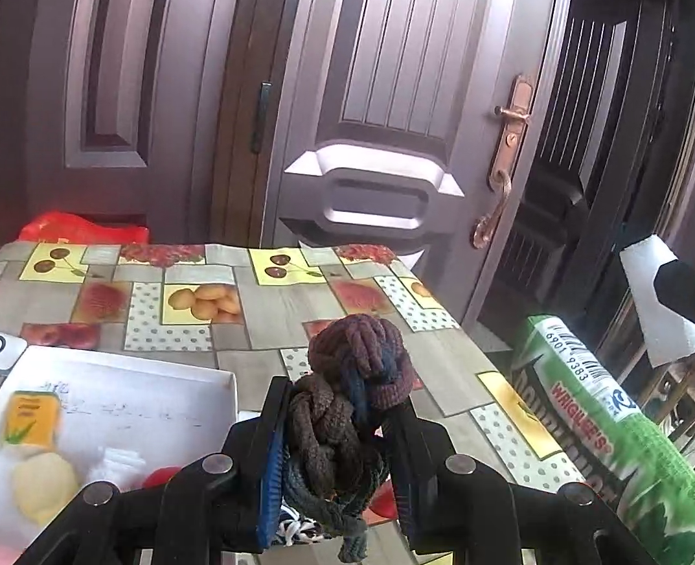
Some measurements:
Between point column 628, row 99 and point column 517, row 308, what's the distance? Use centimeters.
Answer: 121cm
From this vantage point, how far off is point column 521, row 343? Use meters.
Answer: 0.79m
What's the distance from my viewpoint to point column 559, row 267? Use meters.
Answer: 1.76m
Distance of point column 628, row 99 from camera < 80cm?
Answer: no
